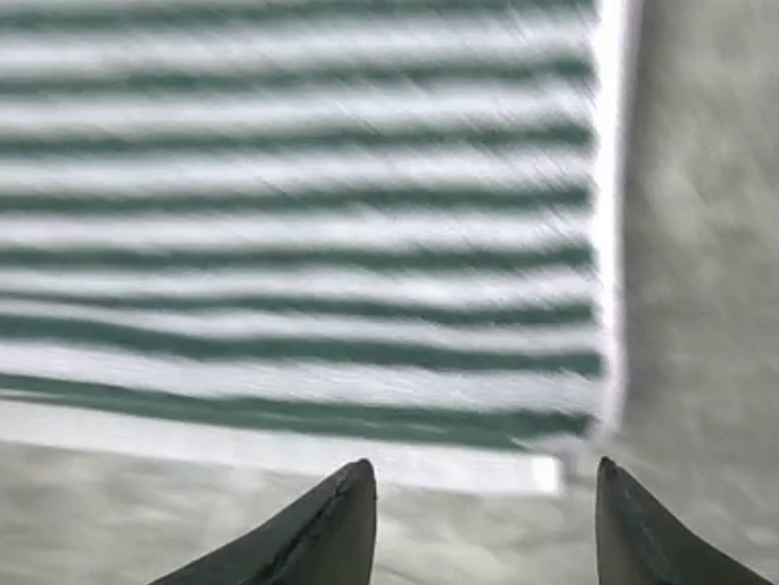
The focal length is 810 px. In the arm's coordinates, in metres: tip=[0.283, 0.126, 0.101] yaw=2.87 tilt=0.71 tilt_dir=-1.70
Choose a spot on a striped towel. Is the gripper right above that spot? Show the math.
Striped towel: pixel (219, 178)
Going straight down, the gripper lands at: (534, 391)
Error right in the image ≈ -0.096 m
Error up in the image ≈ 0.064 m
Image right, in the arm's axes = (cos(yaw), sin(yaw)) = (cos(2.87), sin(2.87)) = (-0.963, 0.268)
Image up, in the arm's axes = (-sin(yaw), cos(yaw)) = (-0.268, -0.963)
Move = error right × image right + error up × image up = -0.096 × (-0.963, 0.268) + 0.064 × (-0.268, -0.963) = (0.075, -0.087) m
Goal = tip + move = (0.283, 0.126) + (0.075, -0.087) = (0.358, 0.039) m
Length of the move = √(0.075² + (-0.087)²) = 0.115 m
Lined up (within 0.02 m)? 0.115 ≥ 0.02, so no
